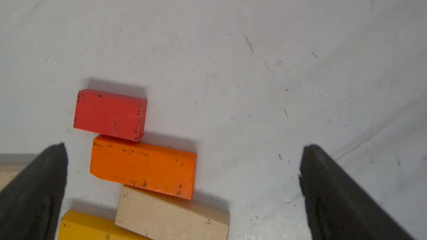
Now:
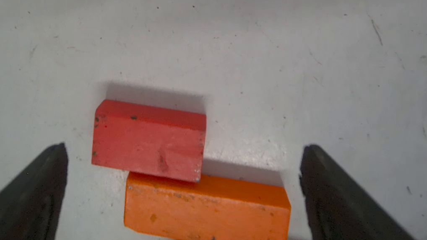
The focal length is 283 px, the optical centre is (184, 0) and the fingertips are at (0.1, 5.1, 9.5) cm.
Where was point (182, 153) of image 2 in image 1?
[128, 120]
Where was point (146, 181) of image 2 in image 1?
[105, 141]
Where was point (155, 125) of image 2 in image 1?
[115, 105]
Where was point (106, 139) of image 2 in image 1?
[83, 112]
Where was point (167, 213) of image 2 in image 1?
[117, 163]
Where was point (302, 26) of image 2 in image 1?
[204, 41]
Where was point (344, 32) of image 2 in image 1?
[230, 45]
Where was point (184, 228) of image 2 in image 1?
[127, 175]
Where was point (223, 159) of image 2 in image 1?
[158, 131]
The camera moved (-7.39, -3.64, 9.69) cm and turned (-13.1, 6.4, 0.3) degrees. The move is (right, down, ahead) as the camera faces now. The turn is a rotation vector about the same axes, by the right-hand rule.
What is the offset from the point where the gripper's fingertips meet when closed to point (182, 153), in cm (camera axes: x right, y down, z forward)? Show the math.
Same point in image 1: (128, 120)
Lens distortion: small
With the camera's turn undone = (128, 120) rotated by (13.1, -6.4, -0.3) degrees = (100, 52)
Disparity in y = 52 - 153 = -101 px
Pixels from centre = 52 - 0 = 52 px
Depth = (focal length * move down - pixels from centre * move ahead) / disparity = (283 * (-3.64) - 52 * 9.69) / (-101) = (-1030.12 - 503.88) / (-101) = -1534 / (-101) = 15.2 cm
Right of the camera ~ -0.1 cm
Down from the camera ~ 7.8 cm
From the fingertips = (right, down, depth) - fingertips = (-0.1, 7.8, 15.2) - (0.1, 5.1, 9.5) = (-0.2, 2.7, 5.7) cm
If I closed now, would that point be between the fingertips? no
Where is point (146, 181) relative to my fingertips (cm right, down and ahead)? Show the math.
Same point in image 1: (105, 141)
Lens distortion: small
With the camera's turn undone = (105, 141) rotated by (13.1, -6.4, -0.3) degrees = (78, 71)
Disparity in y = 71 - 181 = -110 px
Pixels from centre = 71 - 0 = 71 px
Depth = (focal length * move down - pixels from centre * move ahead) / disparity = (283 * (-3.64) - 71 * 9.69) / (-110) = (-1030.12 - 687.99) / (-110) = -1718.11 / (-110) = 15.6 cm
Right of the camera ~ -2.1 cm
Down from the camera ~ 9.4 cm
From the fingertips = (right, down, depth) - fingertips = (-2.1, 9.4, 15.6) - (0.1, 5.1, 9.5) = (-2.2, 4.3, 6.1) cm
If I closed now, would that point be between the fingertips? no
